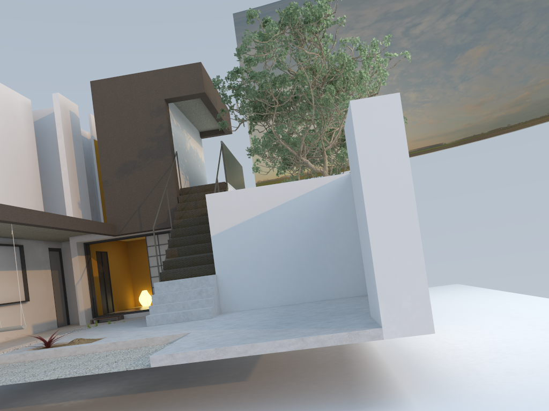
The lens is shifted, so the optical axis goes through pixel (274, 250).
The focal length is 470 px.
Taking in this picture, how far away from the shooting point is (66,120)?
39.3 ft

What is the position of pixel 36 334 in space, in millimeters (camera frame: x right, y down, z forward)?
(-5274, 1879, 10498)

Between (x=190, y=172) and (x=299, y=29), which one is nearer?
(x=299, y=29)

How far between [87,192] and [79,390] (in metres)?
6.77

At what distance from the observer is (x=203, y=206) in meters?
10.8

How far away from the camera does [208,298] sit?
8330 mm

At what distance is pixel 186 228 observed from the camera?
10082 millimetres

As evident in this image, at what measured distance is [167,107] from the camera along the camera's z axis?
37.3ft

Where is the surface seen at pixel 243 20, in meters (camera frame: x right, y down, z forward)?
(-1.57, -11.48, 23.62)

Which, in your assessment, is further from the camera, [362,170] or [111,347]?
[111,347]

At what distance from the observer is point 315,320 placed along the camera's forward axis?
19.2ft

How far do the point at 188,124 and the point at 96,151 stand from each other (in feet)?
9.04

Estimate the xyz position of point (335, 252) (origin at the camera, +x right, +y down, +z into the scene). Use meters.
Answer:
(1.11, 0.04, 8.62)

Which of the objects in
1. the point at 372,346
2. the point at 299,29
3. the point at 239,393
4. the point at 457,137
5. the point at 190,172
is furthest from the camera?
the point at 457,137

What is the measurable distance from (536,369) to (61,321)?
10.8 meters

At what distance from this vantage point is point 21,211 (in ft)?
25.2

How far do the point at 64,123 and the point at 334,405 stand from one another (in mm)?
10343

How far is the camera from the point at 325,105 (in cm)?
1035

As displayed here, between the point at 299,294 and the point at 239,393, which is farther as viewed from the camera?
the point at 299,294

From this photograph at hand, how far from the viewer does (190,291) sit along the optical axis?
27.8 ft

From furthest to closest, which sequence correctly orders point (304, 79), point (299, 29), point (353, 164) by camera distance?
point (304, 79), point (299, 29), point (353, 164)

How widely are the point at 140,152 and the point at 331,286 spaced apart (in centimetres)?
576

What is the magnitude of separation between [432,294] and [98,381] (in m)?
10.2
